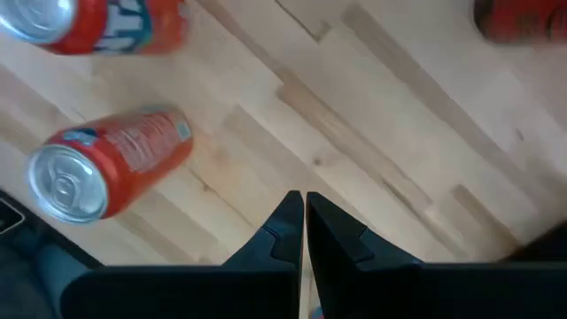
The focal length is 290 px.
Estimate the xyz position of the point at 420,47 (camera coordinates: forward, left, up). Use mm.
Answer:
(236, -115, 91)

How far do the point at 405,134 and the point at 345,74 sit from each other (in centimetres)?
7.8

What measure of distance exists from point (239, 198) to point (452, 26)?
248 millimetres

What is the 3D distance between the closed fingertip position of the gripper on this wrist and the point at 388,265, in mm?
53

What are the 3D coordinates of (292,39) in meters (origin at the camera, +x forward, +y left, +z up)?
(0.247, -0.010, 0.101)

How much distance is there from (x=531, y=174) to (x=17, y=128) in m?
0.521

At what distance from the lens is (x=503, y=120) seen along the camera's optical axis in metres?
0.246

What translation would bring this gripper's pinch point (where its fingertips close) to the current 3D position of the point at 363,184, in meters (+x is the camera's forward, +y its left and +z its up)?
(0.175, -0.070, -0.009)

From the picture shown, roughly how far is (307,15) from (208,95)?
11.4 cm

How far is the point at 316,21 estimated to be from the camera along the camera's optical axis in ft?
0.788

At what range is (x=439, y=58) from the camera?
9.33 inches

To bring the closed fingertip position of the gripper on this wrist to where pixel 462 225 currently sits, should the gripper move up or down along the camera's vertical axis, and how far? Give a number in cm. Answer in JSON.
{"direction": "down", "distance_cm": 5.0}

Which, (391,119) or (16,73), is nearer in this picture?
(391,119)

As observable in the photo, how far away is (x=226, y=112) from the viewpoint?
0.276 m

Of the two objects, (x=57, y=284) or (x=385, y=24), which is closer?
(x=385, y=24)

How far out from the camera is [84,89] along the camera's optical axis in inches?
11.25

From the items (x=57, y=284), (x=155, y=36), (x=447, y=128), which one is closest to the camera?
(x=155, y=36)

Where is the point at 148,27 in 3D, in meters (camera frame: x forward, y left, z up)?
(0.192, 0.090, 0.088)

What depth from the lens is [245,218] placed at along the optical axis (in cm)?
31.4

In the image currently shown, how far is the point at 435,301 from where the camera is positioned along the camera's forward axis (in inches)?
1.37

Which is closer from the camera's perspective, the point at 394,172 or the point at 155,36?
the point at 155,36

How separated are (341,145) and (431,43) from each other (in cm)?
11.3

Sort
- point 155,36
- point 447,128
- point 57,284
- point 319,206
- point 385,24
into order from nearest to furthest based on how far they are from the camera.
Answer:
1. point 319,206
2. point 155,36
3. point 385,24
4. point 447,128
5. point 57,284

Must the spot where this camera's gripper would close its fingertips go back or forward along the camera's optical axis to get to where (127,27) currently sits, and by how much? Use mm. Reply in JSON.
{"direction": "forward", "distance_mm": 65}

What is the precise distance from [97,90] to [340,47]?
0.240m

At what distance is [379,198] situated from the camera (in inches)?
11.26

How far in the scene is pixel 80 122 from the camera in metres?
0.299
